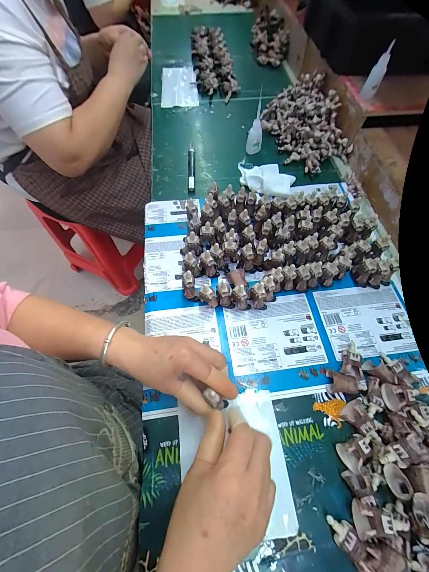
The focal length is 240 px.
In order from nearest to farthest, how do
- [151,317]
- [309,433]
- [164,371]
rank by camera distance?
1. [164,371]
2. [309,433]
3. [151,317]

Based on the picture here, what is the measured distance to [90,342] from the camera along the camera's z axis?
0.274m

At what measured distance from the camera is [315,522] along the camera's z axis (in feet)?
0.841

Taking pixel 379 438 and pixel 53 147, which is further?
pixel 53 147

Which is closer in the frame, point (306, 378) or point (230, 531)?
point (230, 531)

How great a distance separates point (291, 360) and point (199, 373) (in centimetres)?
14.6

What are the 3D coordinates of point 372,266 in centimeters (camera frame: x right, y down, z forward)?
(23.5, -2.9, 35.2)

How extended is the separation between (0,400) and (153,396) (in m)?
0.184

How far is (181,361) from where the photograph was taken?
10.16 inches

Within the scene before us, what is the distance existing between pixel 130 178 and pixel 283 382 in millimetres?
682

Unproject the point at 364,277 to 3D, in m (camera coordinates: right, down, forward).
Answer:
(0.235, -0.013, 0.370)

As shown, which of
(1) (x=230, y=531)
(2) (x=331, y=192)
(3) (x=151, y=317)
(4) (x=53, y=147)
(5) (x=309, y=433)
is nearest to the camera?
(1) (x=230, y=531)

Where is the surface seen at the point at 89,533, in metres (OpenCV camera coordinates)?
(-0.086, 0.171, 0.164)

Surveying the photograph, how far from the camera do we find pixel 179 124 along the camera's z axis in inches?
23.03

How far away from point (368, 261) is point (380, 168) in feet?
0.704

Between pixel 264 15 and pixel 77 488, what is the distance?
1095 millimetres

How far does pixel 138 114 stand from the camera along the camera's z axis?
0.718 m

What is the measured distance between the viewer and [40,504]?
0.481 feet

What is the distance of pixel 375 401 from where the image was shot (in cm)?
30.0

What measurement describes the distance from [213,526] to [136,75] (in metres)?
0.786

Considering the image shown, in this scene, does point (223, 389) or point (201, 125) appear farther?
point (201, 125)

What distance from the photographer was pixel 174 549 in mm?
179

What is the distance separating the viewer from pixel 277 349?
34.1cm
